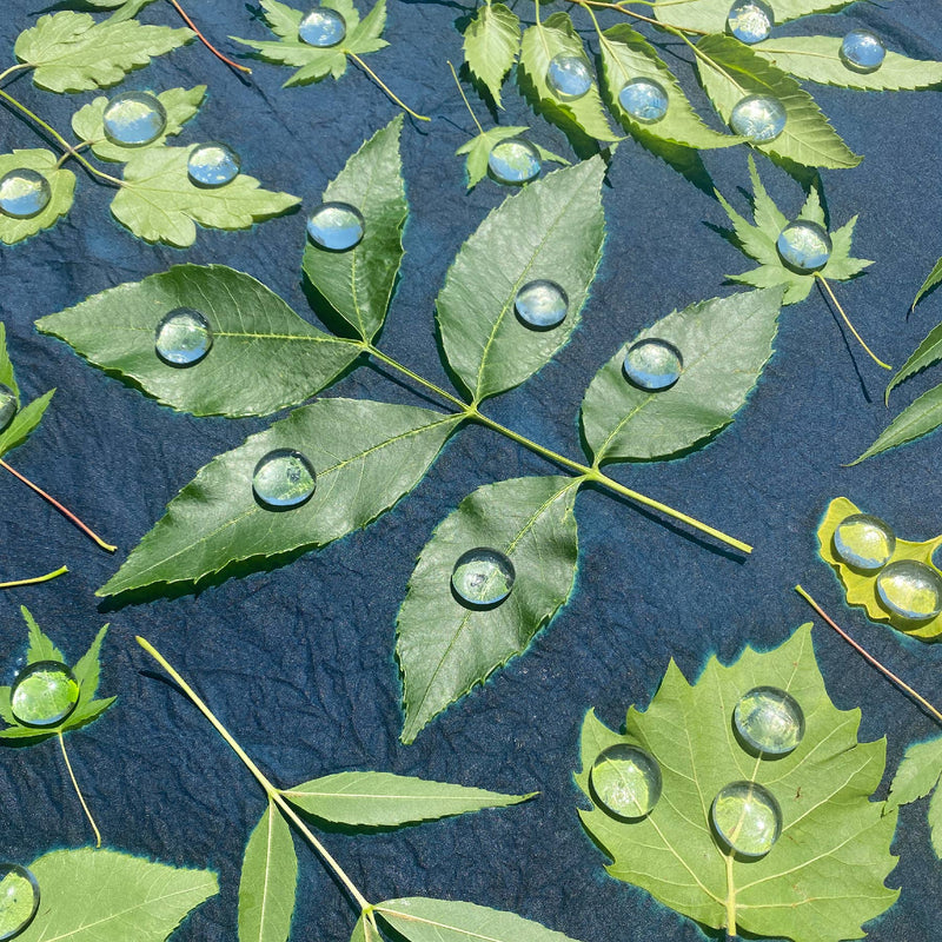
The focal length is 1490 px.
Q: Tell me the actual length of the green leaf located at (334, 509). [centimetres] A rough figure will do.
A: 11
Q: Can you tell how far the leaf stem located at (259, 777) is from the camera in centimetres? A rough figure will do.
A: 41
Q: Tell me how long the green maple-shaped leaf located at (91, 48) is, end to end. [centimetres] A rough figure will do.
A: 6
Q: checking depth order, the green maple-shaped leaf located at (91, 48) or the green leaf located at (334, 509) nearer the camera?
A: green leaf
